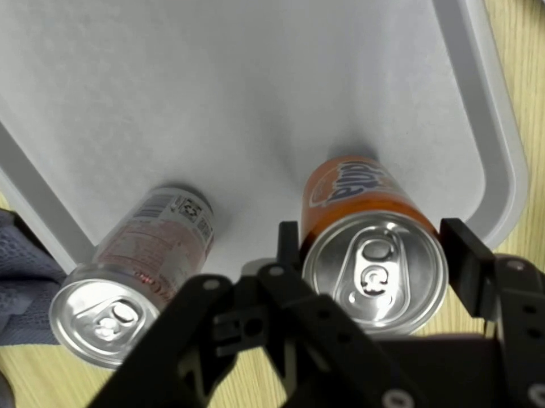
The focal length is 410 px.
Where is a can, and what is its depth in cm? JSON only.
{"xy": [120, 288], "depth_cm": 18.4}
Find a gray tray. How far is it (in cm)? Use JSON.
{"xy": [105, 98], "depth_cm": 25.4}
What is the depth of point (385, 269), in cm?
15.3
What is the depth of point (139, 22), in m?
0.236
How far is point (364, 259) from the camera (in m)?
0.153
